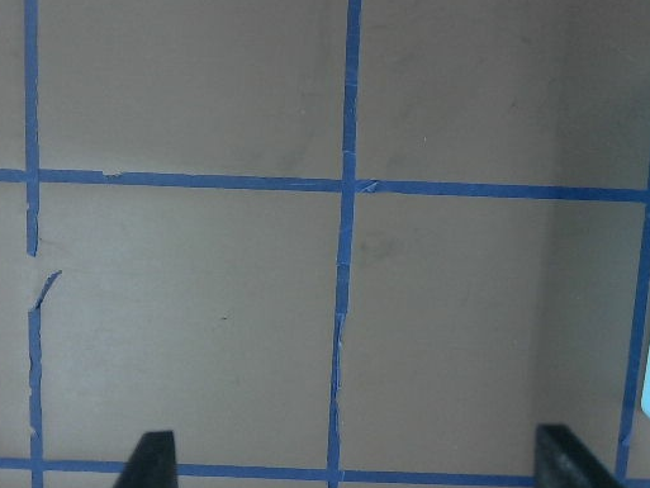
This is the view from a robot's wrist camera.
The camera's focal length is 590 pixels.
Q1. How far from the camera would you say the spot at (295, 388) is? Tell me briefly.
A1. The z-distance from the camera to the spot at (295, 388) is 19.0 in.

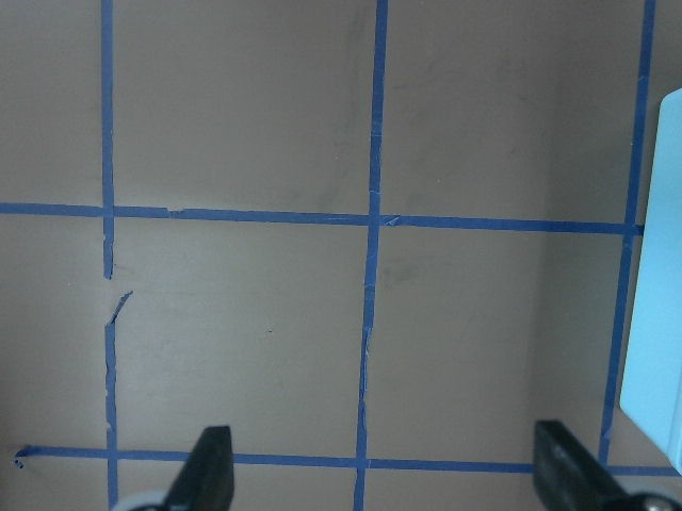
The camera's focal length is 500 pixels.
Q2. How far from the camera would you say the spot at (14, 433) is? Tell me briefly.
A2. The z-distance from the camera to the spot at (14, 433) is 19.2 in.

